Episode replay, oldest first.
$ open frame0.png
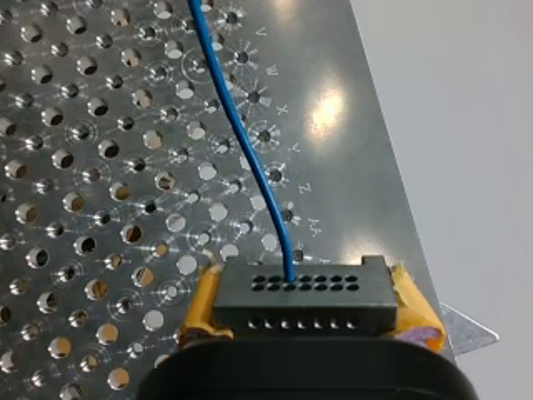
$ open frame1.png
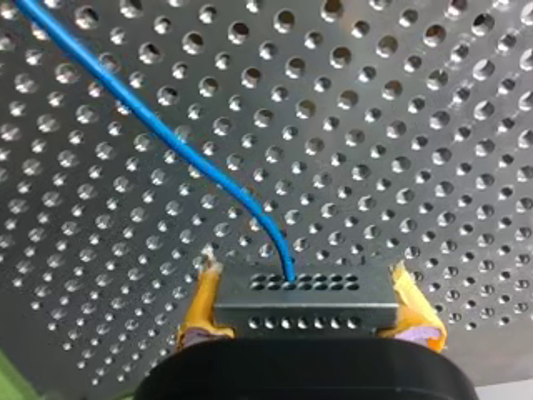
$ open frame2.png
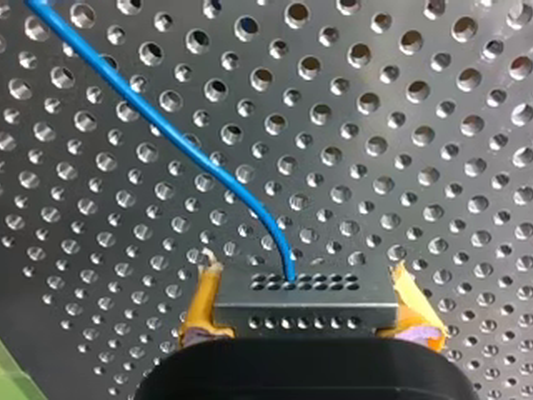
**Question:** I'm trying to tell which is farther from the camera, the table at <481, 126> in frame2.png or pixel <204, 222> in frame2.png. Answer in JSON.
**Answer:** {"result": "pixel <204, 222> in frame2.png"}

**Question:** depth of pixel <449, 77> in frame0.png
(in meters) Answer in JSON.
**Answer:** {"result_m": 0.276}

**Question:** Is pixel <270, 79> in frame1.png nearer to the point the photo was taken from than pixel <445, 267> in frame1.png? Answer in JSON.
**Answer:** {"result": true}

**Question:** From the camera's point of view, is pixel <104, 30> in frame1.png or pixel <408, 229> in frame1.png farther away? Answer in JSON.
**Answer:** {"result": "pixel <408, 229> in frame1.png"}

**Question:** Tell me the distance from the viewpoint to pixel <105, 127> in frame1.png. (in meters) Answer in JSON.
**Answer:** {"result_m": 0.247}

